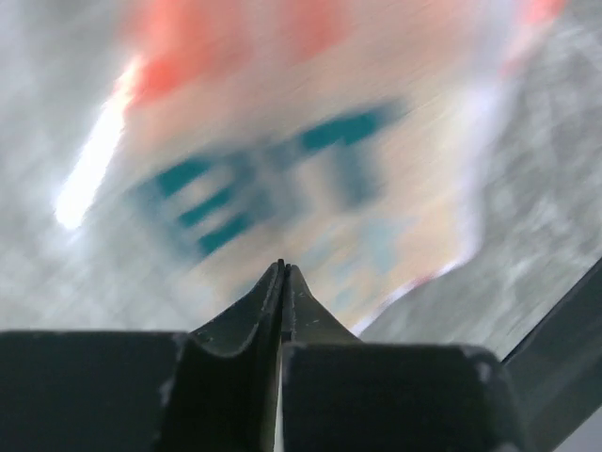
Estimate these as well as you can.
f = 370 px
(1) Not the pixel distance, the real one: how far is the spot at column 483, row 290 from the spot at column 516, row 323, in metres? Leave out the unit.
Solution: 0.044
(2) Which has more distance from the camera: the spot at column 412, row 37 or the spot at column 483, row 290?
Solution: spot at column 483, row 290
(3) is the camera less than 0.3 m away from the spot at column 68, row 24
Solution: Yes
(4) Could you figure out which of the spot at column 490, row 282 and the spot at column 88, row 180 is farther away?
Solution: spot at column 490, row 282
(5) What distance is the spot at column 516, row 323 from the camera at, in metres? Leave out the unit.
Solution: 0.234
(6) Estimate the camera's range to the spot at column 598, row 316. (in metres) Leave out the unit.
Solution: 0.245
